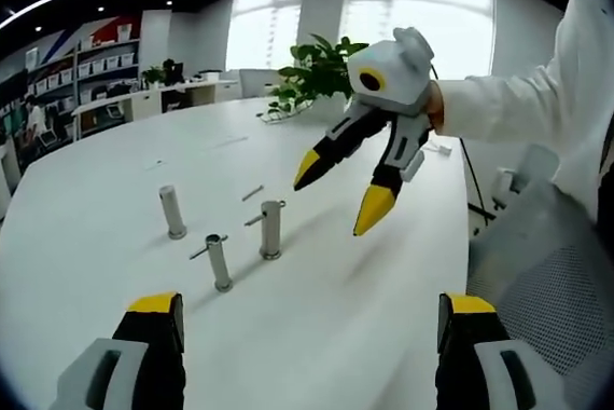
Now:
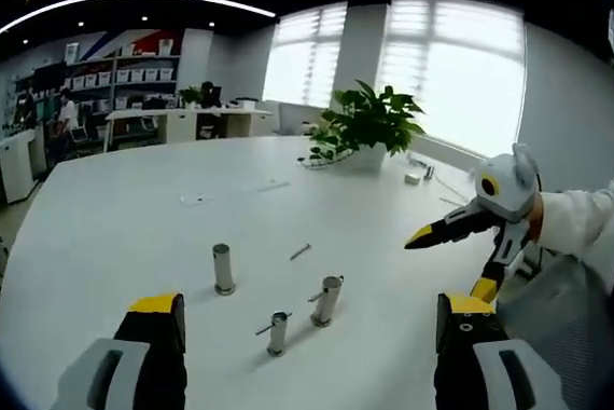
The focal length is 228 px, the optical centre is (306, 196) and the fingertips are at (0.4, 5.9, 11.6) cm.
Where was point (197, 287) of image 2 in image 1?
[153, 237]
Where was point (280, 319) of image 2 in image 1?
[214, 242]
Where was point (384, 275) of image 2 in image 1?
[335, 210]
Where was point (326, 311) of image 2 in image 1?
[272, 240]
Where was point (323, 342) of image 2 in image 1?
[272, 273]
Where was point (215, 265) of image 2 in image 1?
[164, 209]
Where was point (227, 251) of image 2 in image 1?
[173, 192]
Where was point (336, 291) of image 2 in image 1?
[277, 215]
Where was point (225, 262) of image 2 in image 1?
[172, 203]
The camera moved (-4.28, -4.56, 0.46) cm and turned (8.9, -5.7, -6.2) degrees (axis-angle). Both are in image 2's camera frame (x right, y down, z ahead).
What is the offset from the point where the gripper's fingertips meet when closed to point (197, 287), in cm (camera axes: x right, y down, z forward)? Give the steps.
Same point in image 1: (153, 237)
Lens distortion: too large to triangulate
Depth ≈ 24.9 cm
Right of the camera ≈ -13.9 cm
Down from the camera ≈ 11.5 cm
From the fingertips = (right, down, depth) - fingertips = (-13.9, 11.5, 24.9) - (0.4, 5.9, 11.6) = (-14.3, 5.6, 13.3) cm
Between the fingers? no
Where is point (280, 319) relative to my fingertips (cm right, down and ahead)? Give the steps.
Same point in image 1: (214, 242)
Lens distortion: too large to triangulate
Depth ≈ 16.8 cm
Right of the camera ≈ -2.2 cm
Down from the camera ≈ 10.2 cm
From the fingertips = (right, down, depth) - fingertips = (-2.2, 10.2, 16.8) - (0.4, 5.9, 11.6) = (-2.6, 4.3, 5.2) cm
Between the fingers? no
